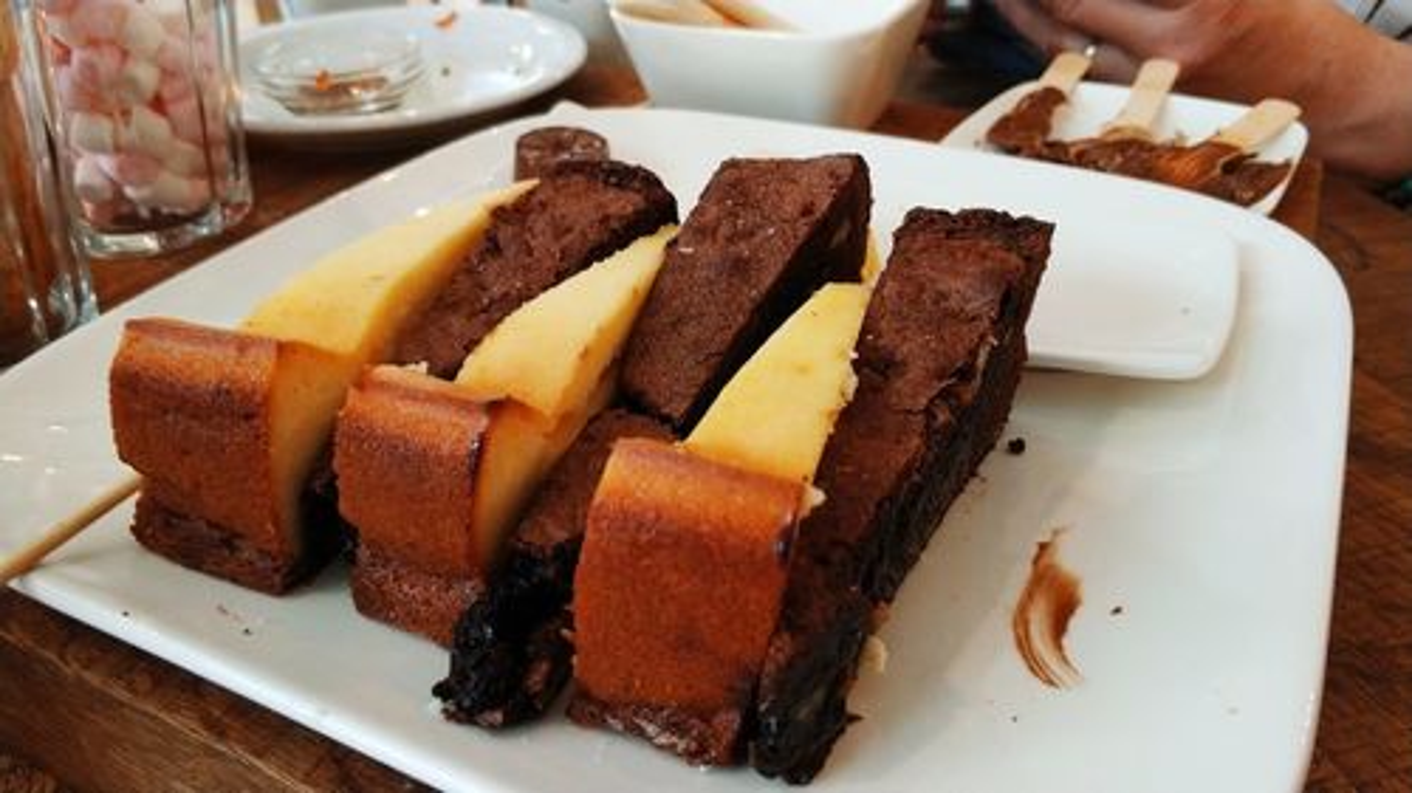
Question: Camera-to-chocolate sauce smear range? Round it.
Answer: About 32 cm from the camera.

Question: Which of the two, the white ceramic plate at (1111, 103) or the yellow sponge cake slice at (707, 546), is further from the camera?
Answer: The white ceramic plate is deeper.

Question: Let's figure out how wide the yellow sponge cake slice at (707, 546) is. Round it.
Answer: That'd be about 3 cm.

